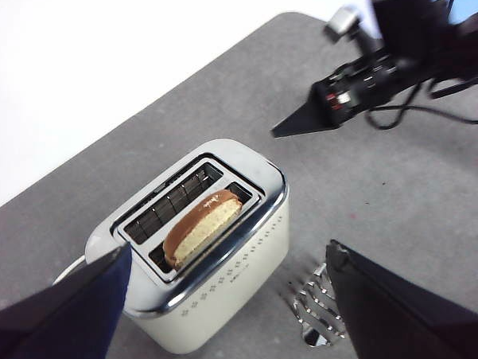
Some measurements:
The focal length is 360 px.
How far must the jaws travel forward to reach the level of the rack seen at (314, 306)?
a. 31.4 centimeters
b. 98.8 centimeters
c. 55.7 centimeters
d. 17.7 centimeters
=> a
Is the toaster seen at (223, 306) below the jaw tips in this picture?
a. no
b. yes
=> b
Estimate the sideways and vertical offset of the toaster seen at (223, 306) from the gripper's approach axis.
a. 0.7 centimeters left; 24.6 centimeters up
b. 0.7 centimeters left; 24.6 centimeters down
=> b
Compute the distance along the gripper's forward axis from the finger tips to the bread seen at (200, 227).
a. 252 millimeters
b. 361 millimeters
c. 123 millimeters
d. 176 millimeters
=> a
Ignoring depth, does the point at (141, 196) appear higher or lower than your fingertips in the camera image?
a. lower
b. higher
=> b
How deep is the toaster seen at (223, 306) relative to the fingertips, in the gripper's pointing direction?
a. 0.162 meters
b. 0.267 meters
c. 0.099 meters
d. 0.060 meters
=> b
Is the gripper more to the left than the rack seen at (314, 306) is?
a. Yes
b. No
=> a
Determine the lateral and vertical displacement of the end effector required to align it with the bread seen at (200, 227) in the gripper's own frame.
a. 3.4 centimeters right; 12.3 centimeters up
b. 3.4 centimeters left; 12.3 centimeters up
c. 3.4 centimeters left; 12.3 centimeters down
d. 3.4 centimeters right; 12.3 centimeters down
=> c
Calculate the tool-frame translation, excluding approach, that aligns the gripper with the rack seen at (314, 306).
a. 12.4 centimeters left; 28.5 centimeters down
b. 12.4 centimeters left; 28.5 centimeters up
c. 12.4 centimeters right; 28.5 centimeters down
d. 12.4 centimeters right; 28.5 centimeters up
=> c
